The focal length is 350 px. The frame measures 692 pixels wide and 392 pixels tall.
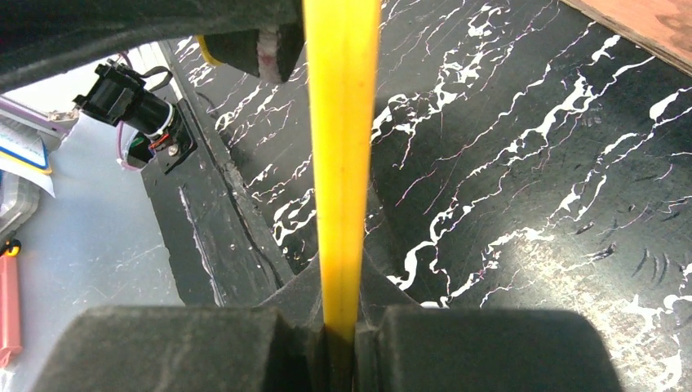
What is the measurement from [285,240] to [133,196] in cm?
32.3

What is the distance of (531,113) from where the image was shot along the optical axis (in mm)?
318

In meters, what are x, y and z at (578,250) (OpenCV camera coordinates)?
(0.177, 0.039, 0.268)

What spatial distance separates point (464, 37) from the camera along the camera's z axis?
1.237 feet

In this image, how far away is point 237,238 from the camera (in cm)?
43.2

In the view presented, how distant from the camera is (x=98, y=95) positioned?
46.0cm

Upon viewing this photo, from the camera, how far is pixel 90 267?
0.556m

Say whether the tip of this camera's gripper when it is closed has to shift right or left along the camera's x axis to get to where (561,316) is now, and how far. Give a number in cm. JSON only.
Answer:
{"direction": "right", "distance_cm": 2.9}

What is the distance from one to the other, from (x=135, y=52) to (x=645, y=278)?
88.9cm

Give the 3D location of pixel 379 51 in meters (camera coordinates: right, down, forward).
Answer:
(0.040, -0.182, 0.433)

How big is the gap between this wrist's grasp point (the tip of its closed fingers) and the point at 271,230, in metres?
0.275

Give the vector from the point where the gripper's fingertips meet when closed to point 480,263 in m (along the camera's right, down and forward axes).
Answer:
(0.120, 0.036, 0.147)

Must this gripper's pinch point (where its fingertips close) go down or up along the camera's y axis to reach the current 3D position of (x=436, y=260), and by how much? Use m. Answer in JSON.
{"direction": "down", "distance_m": 0.037}

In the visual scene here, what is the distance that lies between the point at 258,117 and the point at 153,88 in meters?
0.269

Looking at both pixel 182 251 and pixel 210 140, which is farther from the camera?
pixel 210 140

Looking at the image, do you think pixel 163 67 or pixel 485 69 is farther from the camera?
pixel 163 67

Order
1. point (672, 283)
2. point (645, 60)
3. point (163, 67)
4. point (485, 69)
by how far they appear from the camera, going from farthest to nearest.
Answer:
point (163, 67), point (485, 69), point (645, 60), point (672, 283)

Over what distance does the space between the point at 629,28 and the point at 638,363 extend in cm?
26.4

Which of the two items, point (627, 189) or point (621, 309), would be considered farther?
point (627, 189)

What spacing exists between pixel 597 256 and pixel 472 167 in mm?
120

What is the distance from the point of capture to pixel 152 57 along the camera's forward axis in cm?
69.3

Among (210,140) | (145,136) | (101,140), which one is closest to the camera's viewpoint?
(210,140)

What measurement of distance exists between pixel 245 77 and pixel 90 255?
0.380 m

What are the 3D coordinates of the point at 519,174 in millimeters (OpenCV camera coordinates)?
(150, -22, 306)

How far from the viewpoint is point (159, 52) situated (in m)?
0.689

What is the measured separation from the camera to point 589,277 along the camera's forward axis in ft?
0.849

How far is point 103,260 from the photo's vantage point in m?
0.545
